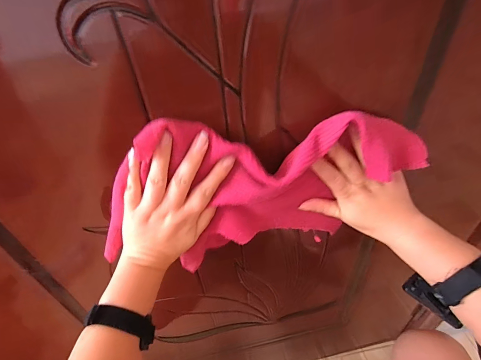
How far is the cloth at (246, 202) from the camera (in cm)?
32.4
